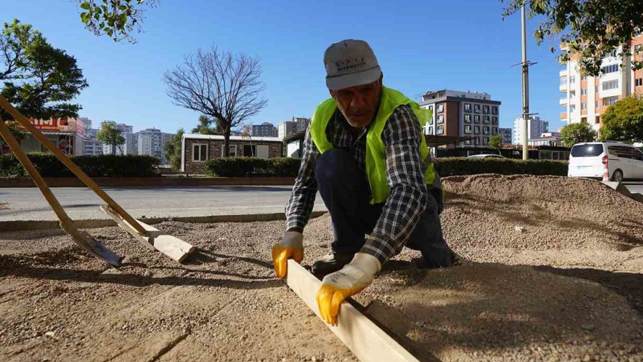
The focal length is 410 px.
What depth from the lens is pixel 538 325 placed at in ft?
5.21

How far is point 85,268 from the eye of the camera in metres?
2.65

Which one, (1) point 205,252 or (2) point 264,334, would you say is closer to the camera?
(2) point 264,334

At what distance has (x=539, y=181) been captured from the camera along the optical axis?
5.00 meters

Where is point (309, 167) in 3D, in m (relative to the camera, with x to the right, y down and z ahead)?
(-0.07, -0.08, 2.32)

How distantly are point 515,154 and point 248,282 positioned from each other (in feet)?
134

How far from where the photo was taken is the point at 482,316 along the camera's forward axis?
170cm

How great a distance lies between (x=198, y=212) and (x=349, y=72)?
451cm

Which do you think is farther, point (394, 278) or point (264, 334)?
point (394, 278)

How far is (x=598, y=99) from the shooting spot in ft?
170

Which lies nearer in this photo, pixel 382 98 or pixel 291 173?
pixel 382 98

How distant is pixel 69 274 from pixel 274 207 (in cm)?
448

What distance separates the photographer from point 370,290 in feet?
6.68

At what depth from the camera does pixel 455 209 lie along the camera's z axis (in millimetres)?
4445

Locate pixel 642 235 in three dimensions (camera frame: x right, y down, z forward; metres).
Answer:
(3.05, 0.52, 4.01)

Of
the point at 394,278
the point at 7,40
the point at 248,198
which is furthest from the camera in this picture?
the point at 7,40

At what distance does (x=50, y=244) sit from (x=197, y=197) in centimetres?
567

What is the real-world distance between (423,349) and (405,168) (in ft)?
2.36

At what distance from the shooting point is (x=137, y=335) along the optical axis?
1711mm

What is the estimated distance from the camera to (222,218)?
4.90 metres

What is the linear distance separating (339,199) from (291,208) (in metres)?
0.26

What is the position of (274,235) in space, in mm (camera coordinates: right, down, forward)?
(-469, 535, 4129)

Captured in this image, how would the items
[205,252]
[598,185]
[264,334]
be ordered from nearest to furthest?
[264,334], [205,252], [598,185]
